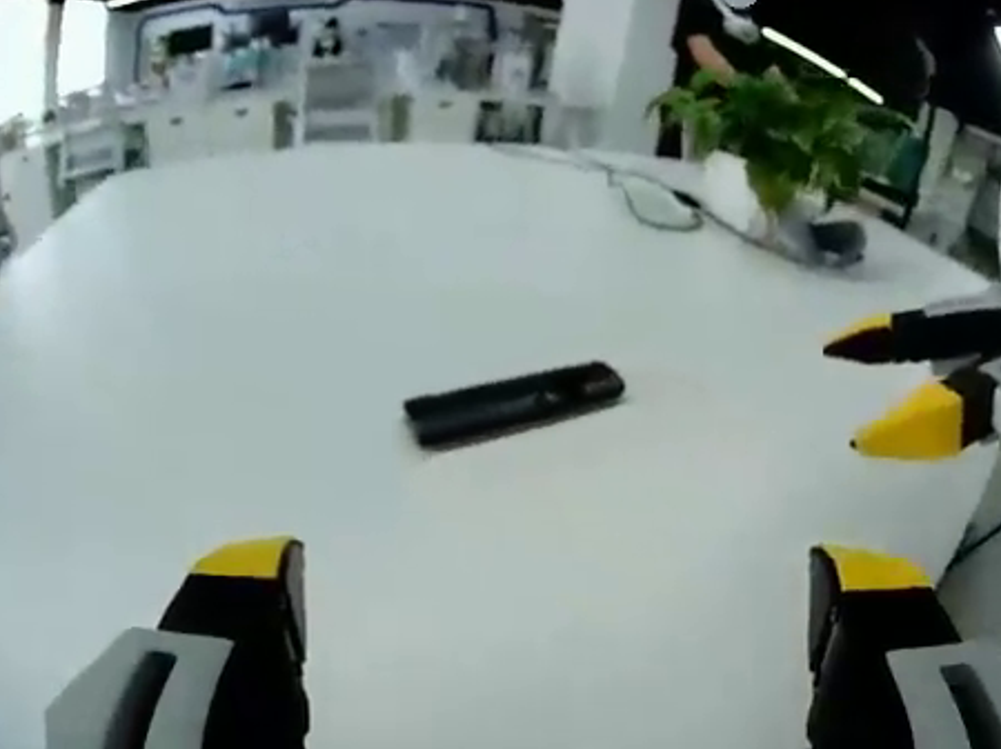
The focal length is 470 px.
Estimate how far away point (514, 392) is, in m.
0.300
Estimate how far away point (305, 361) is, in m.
0.307
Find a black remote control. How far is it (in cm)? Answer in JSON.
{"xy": [514, 403], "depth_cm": 29.2}
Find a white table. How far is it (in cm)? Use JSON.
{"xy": [228, 294], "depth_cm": 36.0}
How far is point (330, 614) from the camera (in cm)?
16.0
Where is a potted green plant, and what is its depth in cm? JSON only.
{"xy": [788, 130], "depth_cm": 62.1}
